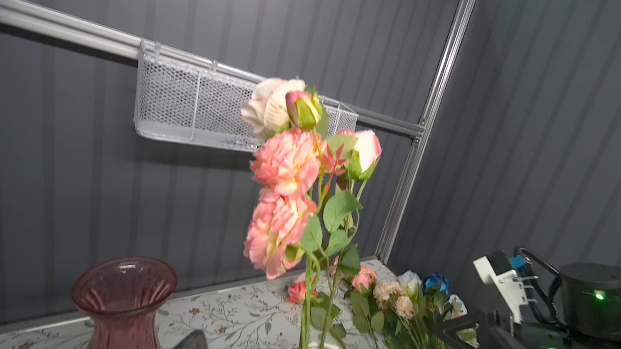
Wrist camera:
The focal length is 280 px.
Would you say the claw sits to the right of the pink rose seen at column 283, row 213? Reply YES or NO. -> YES.
Does a forward move of 80 mm leave the gripper's fingertips short of the pink rose seen at column 283, row 213? Reply YES or NO. -> YES.
